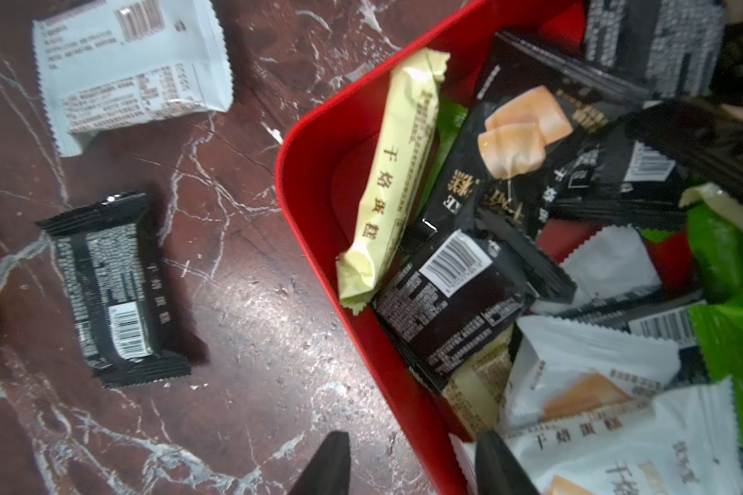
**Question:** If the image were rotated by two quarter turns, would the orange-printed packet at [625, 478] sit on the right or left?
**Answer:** Left

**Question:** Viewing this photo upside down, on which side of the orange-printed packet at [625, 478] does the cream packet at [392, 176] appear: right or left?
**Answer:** Right

